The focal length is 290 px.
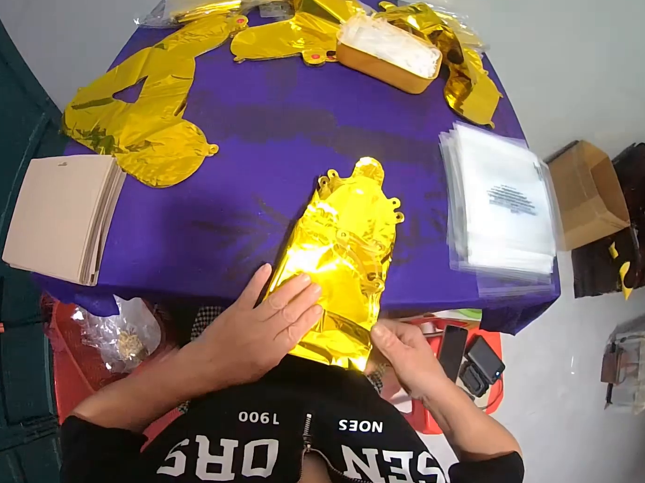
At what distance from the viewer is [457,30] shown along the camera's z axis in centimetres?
51.7

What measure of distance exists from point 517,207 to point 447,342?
43.7 centimetres

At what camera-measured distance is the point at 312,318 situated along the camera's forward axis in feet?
0.99

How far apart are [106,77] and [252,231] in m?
0.47

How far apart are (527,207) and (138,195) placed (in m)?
0.61

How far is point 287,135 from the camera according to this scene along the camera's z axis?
1.274ft

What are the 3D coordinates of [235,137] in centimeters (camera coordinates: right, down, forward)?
(-12.3, -14.8, 37.7)

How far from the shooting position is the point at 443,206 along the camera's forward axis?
39.7 centimetres

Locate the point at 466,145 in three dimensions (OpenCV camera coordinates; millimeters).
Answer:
(235, -158, 409)

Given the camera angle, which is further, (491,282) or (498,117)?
(498,117)

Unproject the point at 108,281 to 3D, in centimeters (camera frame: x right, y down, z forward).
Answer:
(-32.4, 5.9, 34.3)

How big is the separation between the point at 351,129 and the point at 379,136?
0.152 feet

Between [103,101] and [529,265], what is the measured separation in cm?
80.2

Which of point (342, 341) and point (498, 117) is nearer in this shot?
point (342, 341)

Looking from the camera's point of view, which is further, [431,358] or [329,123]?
[329,123]

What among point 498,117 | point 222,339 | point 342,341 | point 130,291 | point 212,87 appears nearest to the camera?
point 222,339

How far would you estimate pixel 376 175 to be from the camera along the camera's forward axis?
39.2cm

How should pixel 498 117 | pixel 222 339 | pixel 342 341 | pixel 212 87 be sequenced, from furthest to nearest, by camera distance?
pixel 498 117 → pixel 212 87 → pixel 342 341 → pixel 222 339

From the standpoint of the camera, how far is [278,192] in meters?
0.36

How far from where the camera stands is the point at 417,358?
0.29 m

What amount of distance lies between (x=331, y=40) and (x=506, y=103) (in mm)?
418

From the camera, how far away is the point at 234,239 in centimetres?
33.8

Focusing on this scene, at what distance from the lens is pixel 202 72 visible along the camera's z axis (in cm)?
41.0
